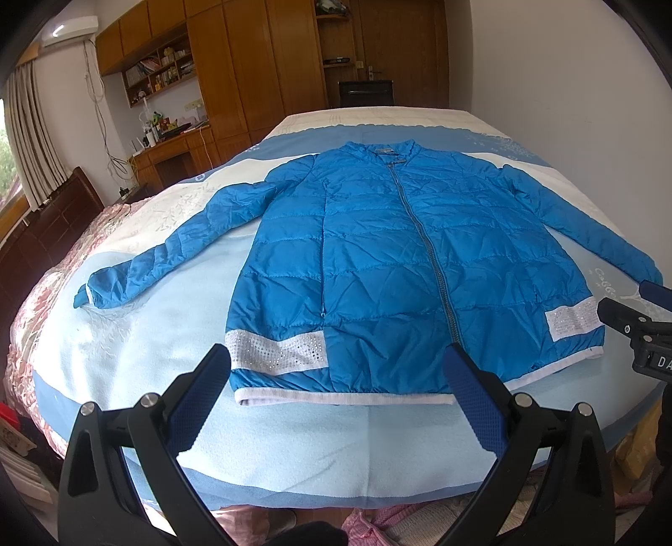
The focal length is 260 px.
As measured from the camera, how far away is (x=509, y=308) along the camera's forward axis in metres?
0.22

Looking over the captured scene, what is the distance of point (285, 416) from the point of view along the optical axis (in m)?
0.20

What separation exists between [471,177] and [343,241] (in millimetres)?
327

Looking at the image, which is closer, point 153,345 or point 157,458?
point 157,458

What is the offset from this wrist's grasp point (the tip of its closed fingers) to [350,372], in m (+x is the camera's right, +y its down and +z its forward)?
(0.011, 0.041, 0.065)

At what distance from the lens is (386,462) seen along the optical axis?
0.16 m

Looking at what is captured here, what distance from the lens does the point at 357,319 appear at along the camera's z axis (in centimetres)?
23.6

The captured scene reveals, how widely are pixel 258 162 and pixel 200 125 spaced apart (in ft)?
6.96

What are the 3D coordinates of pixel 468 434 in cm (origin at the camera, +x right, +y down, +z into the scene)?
(10.9, 13.1, 16.6)

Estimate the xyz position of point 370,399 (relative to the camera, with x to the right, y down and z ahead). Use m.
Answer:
(0.026, 0.095, 0.185)

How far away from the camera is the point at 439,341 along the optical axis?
0.673 ft

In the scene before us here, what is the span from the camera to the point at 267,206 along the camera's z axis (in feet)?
1.35

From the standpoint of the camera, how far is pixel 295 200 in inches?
16.03

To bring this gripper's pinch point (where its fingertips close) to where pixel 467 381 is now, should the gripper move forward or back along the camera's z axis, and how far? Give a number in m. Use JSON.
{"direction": "back", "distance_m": 0.049}

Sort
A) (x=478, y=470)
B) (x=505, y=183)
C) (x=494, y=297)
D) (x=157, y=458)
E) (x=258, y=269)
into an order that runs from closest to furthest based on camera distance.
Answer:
(x=157, y=458) < (x=478, y=470) < (x=494, y=297) < (x=258, y=269) < (x=505, y=183)

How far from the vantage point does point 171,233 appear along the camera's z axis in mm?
435

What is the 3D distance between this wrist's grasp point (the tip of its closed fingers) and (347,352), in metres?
0.08

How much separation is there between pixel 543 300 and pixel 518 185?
25.9 cm

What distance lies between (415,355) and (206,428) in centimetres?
20.2

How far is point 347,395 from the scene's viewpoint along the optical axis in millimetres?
187

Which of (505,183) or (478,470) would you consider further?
(505,183)

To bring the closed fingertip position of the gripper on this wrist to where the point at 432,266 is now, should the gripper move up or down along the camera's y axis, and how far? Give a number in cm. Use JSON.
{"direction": "up", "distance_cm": 4.6}

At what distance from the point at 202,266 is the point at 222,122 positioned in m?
2.23

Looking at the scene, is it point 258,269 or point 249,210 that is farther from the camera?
point 249,210

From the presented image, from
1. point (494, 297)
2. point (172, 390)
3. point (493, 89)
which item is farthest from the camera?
point (493, 89)

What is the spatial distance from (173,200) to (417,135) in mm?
735

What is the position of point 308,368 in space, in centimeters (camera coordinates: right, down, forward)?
(-2.4, 7.7, 20.6)
